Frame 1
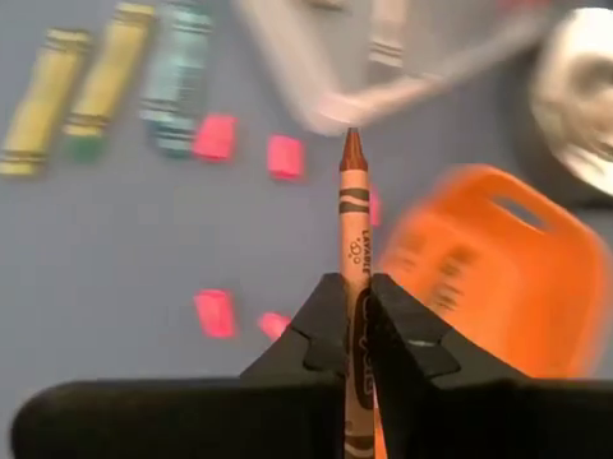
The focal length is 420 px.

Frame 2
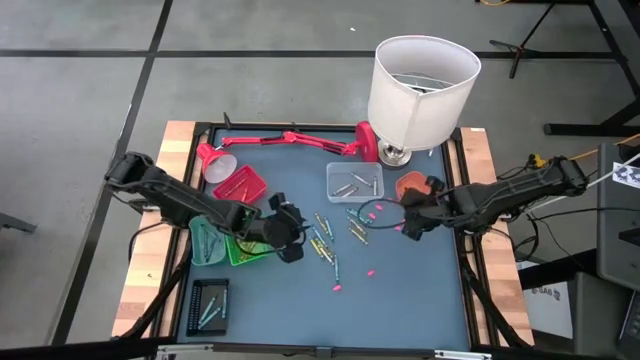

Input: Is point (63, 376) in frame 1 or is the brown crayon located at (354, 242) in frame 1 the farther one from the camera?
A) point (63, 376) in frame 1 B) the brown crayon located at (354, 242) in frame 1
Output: A
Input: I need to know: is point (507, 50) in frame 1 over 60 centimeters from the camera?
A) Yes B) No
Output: B
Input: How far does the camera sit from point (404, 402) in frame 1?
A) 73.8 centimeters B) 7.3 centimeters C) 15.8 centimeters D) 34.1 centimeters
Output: B
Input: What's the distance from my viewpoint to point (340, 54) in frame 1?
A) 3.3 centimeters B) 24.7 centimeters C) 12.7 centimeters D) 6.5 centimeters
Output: B
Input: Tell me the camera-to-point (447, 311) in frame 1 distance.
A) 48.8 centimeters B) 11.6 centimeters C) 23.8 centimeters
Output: C
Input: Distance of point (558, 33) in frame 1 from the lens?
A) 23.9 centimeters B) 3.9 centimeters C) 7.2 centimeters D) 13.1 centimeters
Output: A
